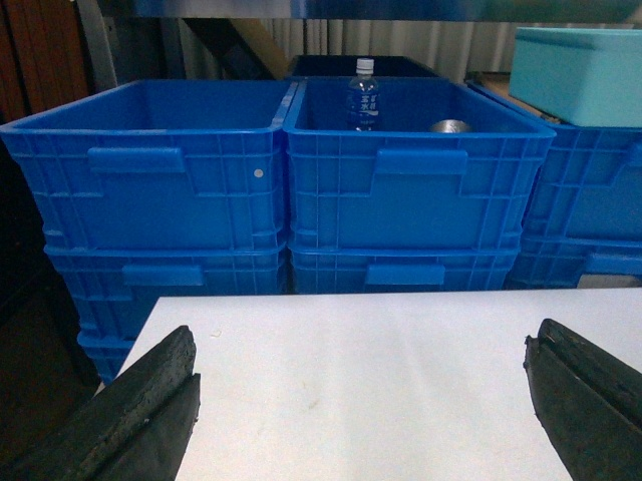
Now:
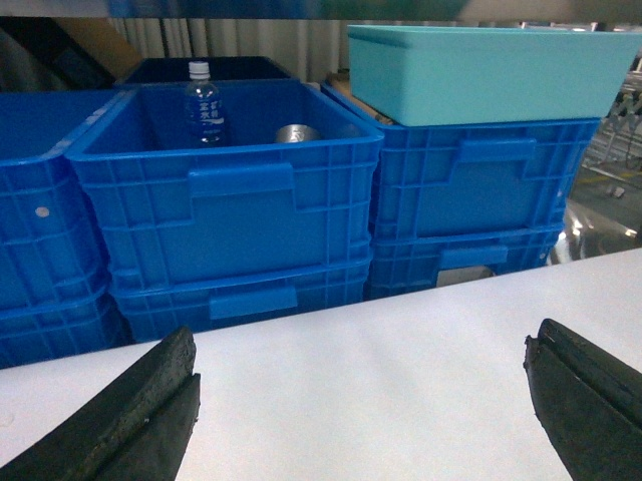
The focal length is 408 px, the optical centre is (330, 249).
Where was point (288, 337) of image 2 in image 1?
[435, 309]
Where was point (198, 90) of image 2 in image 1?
[360, 84]
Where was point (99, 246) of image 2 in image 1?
[286, 208]
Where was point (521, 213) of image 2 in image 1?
out of view
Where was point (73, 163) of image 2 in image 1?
[289, 136]
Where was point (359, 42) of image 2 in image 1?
[529, 44]
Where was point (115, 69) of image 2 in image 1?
[270, 64]
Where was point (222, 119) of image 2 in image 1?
[377, 112]
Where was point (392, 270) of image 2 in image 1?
[534, 266]
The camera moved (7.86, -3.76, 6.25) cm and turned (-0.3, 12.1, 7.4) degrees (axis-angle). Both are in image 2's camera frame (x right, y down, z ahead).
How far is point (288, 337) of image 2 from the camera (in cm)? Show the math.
In image 1: (435, 309)
Lens distortion: small
Without the rotation = (435, 309) rotated by (0.3, -12.1, -7.4) degrees = (353, 297)
Disparity in x = 353 - 288 = 65 px
Pixels from centre = 353 - 330 = 23 px
Depth = (focal length * move right - pixels from centre * move ahead) / disparity = (408 * 7.86 - 23 * 6.25) / 65 = (3206.88 - 143.75) / 65 = 3063.13 / 65 = 47.1 cm
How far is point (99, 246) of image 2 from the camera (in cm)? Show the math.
In image 1: (286, 208)
Lens distortion: small
Without the rotation = (286, 208) rotated by (0.3, -12.1, -7.4) degrees = (190, 216)
Disparity in x = 190 - 99 = 91 px
Pixels from centre = 190 - 330 = -140 px
Depth = (focal length * move right - pixels from centre * move ahead) / disparity = (408 * 7.86 - (-140) * 6.25) / 91 = (3206.88 - (-875)) / 91 = 4081.88 / 91 = 44.9 cm
